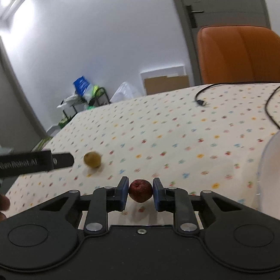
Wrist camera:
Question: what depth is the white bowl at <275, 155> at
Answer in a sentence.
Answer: The white bowl at <275, 155> appears at a camera distance of 0.119 metres.

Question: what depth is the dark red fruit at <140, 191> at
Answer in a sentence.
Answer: The dark red fruit at <140, 191> appears at a camera distance of 0.120 metres.

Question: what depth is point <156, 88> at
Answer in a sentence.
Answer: Point <156, 88> appears at a camera distance of 1.569 metres.

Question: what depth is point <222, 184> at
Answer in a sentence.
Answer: Point <222, 184> appears at a camera distance of 0.153 metres.

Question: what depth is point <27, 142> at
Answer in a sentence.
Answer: Point <27, 142> appears at a camera distance of 2.228 metres.

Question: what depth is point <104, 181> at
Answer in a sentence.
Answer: Point <104, 181> appears at a camera distance of 0.217 metres.

